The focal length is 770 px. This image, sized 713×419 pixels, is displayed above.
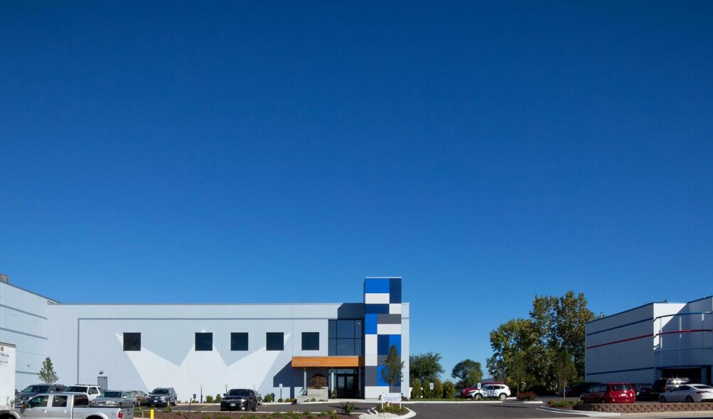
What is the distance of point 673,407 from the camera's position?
43211mm

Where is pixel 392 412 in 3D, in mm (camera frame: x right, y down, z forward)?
(2199, 12354, 46089)

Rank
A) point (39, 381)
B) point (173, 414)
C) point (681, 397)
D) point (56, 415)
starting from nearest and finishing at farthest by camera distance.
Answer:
1. point (56, 415)
2. point (173, 414)
3. point (681, 397)
4. point (39, 381)

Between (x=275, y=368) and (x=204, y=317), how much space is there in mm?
8230

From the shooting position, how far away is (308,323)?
72075 millimetres

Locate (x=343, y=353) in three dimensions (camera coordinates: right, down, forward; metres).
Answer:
(-1.23, 13.71, 71.93)

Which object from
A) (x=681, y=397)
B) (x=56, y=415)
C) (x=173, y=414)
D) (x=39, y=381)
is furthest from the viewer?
(x=39, y=381)

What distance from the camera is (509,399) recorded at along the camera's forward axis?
74993 mm

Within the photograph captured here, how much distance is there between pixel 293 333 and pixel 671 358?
111 ft

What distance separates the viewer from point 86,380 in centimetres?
7031

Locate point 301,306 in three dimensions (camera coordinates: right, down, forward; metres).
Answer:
(-5.29, 9.29, 72.27)

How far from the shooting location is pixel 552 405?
5096cm

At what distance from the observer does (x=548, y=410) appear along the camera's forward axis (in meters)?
49.2

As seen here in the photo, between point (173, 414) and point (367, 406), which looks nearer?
point (173, 414)

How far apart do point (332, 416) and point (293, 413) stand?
6.89 ft

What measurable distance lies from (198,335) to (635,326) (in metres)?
41.8

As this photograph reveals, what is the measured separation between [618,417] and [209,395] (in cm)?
4026

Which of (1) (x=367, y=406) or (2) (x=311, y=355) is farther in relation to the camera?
(2) (x=311, y=355)

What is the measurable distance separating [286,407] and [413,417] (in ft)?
54.9

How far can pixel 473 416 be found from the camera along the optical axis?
139ft

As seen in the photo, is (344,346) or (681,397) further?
(344,346)

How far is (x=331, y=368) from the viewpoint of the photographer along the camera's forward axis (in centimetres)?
7183

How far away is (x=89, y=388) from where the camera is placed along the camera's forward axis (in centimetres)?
4754
